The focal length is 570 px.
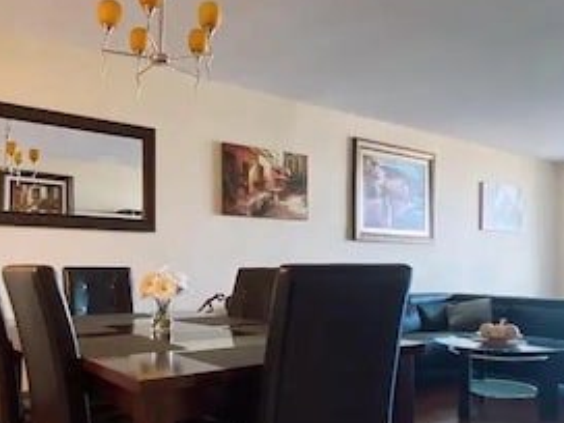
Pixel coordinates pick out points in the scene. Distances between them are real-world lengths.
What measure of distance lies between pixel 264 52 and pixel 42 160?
63.6 inches

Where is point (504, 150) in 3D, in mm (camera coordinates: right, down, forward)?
(2730, -704, 7063)

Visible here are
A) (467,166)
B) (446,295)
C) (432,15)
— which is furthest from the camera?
(467,166)

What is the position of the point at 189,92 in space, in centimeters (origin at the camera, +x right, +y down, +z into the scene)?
(-70, -87, 440)

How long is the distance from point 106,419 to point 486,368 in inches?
136

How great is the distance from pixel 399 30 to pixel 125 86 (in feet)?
6.20

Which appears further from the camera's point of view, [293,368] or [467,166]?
[467,166]

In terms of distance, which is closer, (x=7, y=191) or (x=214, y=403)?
(x=214, y=403)

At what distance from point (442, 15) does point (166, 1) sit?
1545 millimetres

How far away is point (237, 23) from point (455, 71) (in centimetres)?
175

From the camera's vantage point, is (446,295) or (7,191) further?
(446,295)

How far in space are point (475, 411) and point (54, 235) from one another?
9.97ft

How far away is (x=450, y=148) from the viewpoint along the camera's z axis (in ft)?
21.2

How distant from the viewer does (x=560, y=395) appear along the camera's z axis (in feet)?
13.8

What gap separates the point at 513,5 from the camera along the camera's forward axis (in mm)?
3238

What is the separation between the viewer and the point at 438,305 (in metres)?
5.33

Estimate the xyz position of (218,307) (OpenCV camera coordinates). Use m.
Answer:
(-0.50, 0.78, 4.37)

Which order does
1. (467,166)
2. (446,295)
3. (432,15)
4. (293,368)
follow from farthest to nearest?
(467,166)
(446,295)
(432,15)
(293,368)

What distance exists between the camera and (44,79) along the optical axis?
3.74 m

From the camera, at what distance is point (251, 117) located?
4.77 meters

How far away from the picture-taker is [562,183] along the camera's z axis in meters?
7.78

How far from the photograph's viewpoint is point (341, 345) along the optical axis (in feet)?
4.41

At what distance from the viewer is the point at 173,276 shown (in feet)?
7.23
